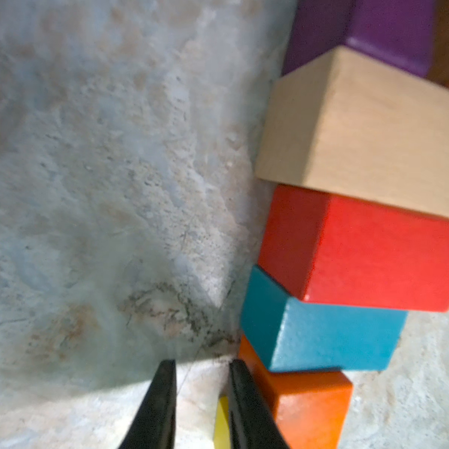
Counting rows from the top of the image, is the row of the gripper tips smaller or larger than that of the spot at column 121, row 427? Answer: smaller
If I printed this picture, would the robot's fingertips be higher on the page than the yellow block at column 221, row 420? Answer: yes
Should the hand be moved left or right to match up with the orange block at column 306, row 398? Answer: right
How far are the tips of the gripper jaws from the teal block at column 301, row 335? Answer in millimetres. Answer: 40 mm
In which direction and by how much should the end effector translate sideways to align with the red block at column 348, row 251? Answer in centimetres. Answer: right by 4.1 cm
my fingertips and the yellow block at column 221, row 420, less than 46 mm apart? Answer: yes
